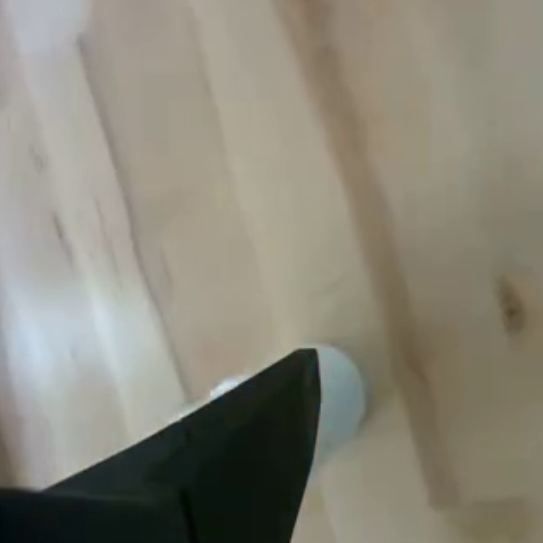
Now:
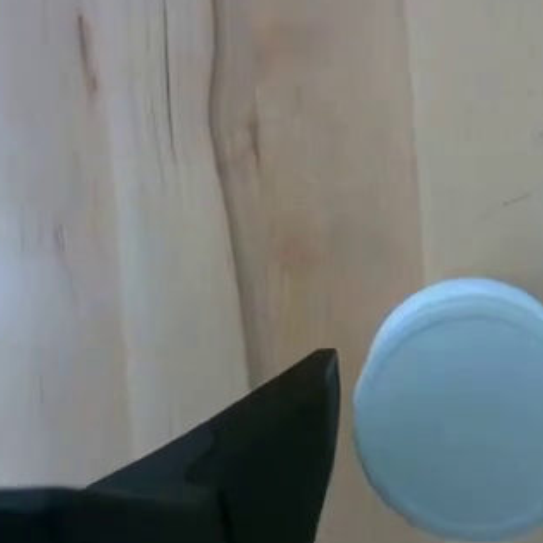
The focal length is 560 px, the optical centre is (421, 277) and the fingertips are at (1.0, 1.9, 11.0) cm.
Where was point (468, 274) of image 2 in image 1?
[306, 342]
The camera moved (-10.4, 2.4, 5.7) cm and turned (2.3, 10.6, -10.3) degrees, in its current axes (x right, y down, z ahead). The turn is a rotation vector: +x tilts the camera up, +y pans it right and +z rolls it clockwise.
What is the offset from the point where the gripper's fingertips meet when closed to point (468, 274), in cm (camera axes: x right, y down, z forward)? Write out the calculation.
In image 1: (306, 342)
Lens distortion: small
Corrected for the turn = (306, 342) rotated by (-2.3, -10.6, 10.3) degrees = (179, 337)
Disparity in x = 179 − 468 = -289 px
Pixels from centre = 179 − 421 = -242 px
Depth = (focal length × move right − pixels from centre × move ahead) ÷ disparity = (560 × (-10.4) − (-242) × 5.7) ÷ (-289) = (-5824 − (-1379.4)) ÷ (-289) = -4444.6 ÷ (-289) = 15.4 cm
Right of the camera = (x − centre x) × depth ÷ focal length = (468 − 421) × 15.4 ÷ 560 = 1.3 cm
Down from the camera = (y − centre y) × depth ÷ focal length = (274 − 277) × 15.4 ÷ 560 = -0.1 cm
Offset = (right, down, depth) − fingertips = (1.3, -0.1, 15.4) − (1.0, 1.9, 11.0) = (0.3, -2.0, 4.4) cm
Between the fingers? no
